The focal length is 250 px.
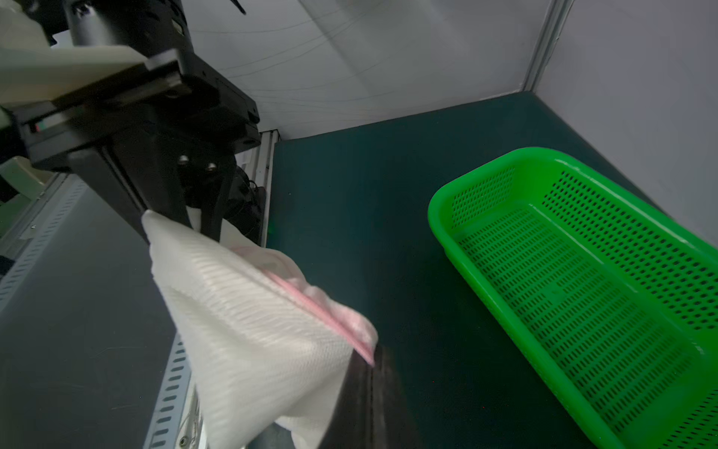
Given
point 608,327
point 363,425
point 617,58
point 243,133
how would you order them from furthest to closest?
point 617,58, point 608,327, point 243,133, point 363,425

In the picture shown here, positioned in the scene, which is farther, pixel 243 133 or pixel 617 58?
pixel 617 58

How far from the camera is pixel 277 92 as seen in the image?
0.621 metres

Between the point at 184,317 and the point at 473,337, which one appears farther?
the point at 473,337

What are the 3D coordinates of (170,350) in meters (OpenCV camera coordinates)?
(-0.301, 0.187, 0.382)

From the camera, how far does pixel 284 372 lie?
0.292 feet

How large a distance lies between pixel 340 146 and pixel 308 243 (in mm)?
280

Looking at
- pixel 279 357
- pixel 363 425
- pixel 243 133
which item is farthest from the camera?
pixel 243 133

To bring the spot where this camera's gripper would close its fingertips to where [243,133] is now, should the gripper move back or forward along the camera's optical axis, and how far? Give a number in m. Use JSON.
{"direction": "forward", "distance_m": 0.072}

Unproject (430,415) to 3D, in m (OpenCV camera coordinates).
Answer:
(0.077, 0.228, 0.312)

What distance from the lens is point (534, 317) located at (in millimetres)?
364

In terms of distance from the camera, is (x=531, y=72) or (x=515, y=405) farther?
(x=531, y=72)

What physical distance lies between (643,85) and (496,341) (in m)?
0.516

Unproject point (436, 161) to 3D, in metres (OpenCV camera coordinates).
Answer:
(0.159, -0.125, 0.589)

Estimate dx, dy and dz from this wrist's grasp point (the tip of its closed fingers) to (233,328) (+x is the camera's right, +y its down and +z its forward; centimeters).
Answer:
(-5.2, -1.1, 0.1)

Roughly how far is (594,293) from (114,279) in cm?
81.4

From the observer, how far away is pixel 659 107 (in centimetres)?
44.4

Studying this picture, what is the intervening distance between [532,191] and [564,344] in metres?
0.240

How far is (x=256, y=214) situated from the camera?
1.656ft

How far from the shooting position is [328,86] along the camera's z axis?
2.059 ft

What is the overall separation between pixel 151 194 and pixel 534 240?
19.99 inches

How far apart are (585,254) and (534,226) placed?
82 millimetres

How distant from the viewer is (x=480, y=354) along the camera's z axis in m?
0.349

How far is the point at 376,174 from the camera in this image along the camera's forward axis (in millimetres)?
578

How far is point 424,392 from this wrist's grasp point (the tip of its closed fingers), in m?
0.290

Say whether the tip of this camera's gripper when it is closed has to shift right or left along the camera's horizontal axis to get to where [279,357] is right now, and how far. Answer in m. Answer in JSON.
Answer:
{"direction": "left", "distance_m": 0.032}

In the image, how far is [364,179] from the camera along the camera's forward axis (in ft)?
1.875
